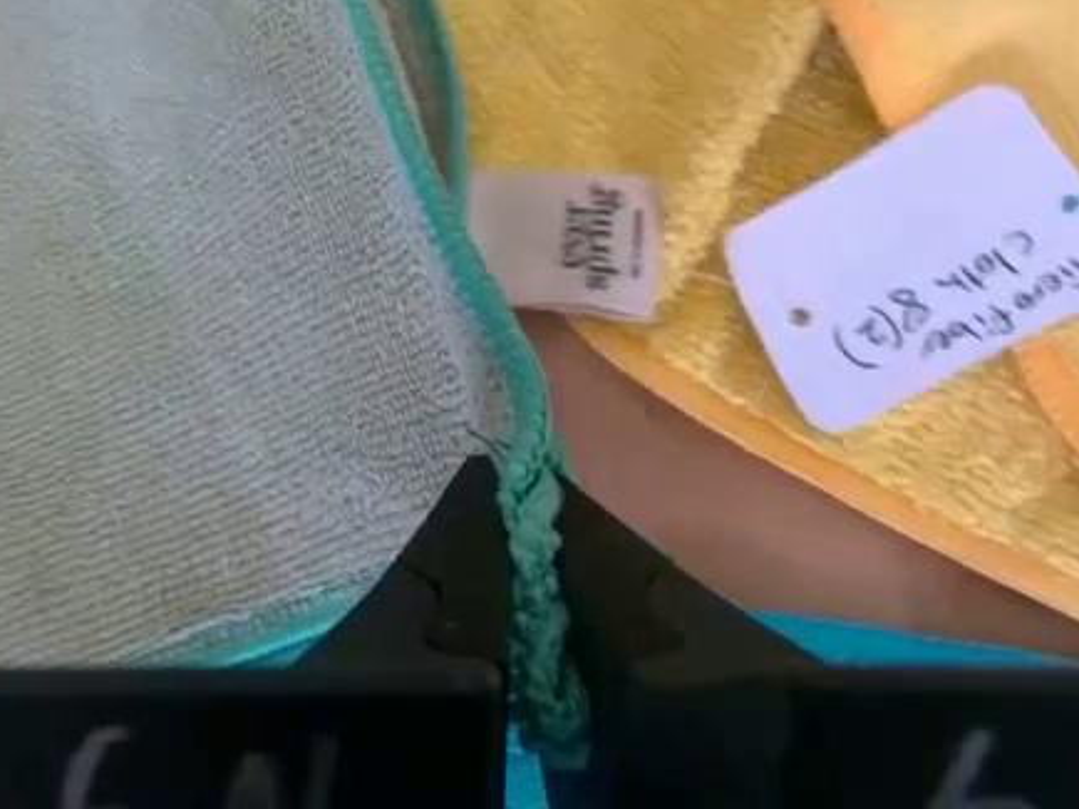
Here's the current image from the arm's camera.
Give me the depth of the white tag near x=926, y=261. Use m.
Around 0.115 m
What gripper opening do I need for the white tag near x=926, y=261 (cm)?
Around 3.4 cm
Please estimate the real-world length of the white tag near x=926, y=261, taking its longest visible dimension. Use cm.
Around 4.8 cm
